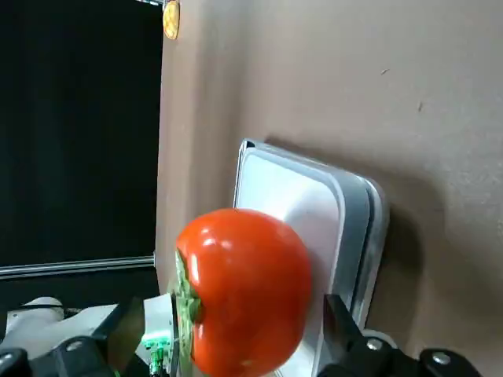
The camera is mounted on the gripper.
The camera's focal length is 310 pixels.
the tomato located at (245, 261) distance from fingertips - 3 cm.
